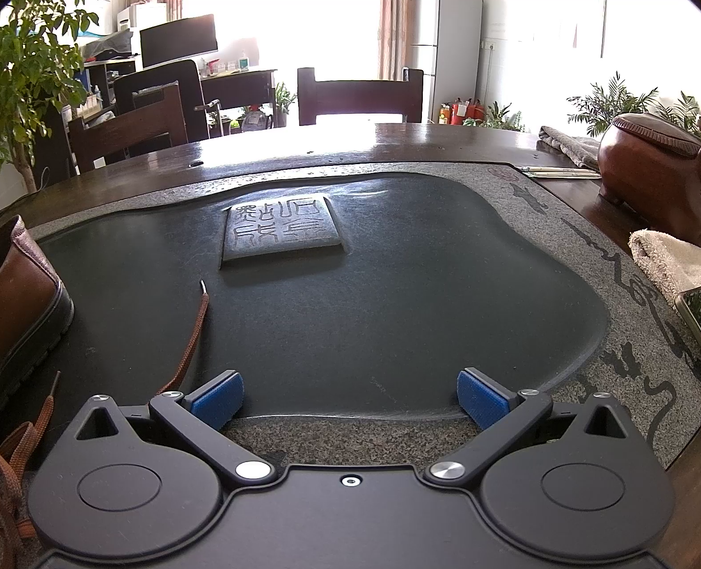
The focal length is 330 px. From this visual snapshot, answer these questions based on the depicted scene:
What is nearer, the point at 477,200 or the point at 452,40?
the point at 477,200

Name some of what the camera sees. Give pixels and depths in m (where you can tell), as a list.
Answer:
- raised carved block (281, 229): 0.254 m
- brown wooden pot (649, 166)
- white towel (666, 260)
- brown lace (196, 335)
- dark stone tray (396, 308): 0.190 m

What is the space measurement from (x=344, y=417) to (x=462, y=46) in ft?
11.875

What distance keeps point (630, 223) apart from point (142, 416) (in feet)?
1.590

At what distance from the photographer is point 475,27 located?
7.968ft

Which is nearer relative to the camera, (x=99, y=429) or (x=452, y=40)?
(x=99, y=429)

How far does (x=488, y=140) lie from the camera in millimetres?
512

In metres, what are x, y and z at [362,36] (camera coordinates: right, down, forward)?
(0.127, -2.564, 2.711)

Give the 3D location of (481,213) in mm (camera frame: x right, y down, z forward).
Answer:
(122, -67, 287)

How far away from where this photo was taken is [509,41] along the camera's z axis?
2212 mm

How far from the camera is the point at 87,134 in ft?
2.301

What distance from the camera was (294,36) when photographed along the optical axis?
2499mm

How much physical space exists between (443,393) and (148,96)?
5.526 feet

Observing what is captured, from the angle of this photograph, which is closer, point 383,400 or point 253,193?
point 383,400

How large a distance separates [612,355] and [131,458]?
0.229 m

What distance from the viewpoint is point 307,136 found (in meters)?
0.465

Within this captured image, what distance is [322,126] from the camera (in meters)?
0.518

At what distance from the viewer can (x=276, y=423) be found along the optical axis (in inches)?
5.12
